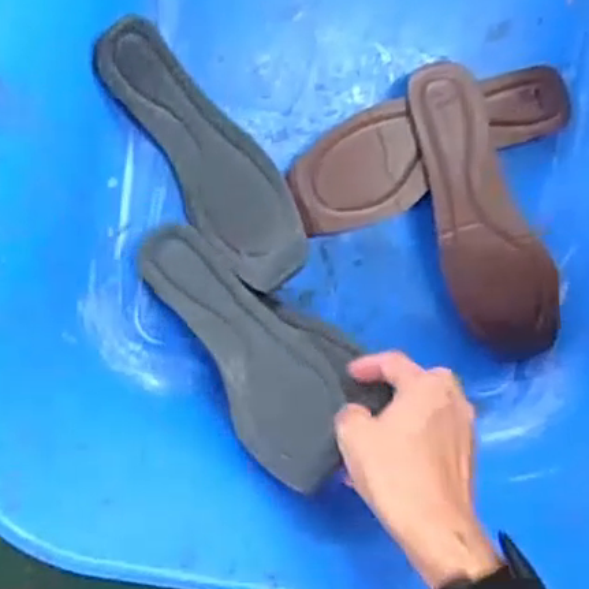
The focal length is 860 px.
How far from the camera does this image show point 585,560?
0.655 meters

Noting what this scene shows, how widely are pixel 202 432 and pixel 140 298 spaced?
11.9 cm

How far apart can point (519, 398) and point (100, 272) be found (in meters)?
0.330

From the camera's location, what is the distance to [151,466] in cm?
53.6

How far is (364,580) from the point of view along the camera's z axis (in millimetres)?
513

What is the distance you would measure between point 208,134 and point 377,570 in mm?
314

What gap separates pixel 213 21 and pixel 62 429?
1.003 feet

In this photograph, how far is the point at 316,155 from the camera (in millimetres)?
621

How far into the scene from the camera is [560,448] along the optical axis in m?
0.666

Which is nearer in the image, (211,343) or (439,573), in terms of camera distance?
(439,573)

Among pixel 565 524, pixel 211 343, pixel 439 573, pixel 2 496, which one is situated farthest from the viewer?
pixel 565 524

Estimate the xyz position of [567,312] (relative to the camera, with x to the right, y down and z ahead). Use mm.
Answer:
(201, 13, 666)

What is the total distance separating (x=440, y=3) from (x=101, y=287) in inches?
12.77

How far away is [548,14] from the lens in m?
0.649

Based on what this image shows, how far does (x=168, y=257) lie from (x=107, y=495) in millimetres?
183

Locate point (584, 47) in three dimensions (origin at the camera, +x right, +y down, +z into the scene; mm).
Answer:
(209, -181, 649)

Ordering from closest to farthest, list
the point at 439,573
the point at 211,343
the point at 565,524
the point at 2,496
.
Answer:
1. the point at 439,573
2. the point at 2,496
3. the point at 211,343
4. the point at 565,524

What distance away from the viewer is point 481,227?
2.017 ft

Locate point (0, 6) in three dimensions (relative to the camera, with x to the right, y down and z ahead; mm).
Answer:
(-166, -163, 469)

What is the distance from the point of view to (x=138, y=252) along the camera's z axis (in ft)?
2.037

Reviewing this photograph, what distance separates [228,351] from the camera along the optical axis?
0.587m

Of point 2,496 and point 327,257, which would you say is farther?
point 327,257

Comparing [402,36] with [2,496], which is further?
[402,36]
